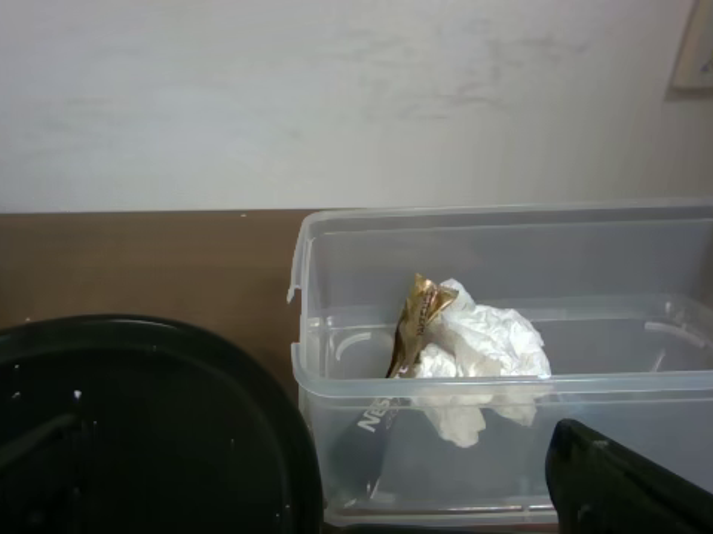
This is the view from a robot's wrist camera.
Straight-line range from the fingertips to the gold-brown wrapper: 10.4 inches.
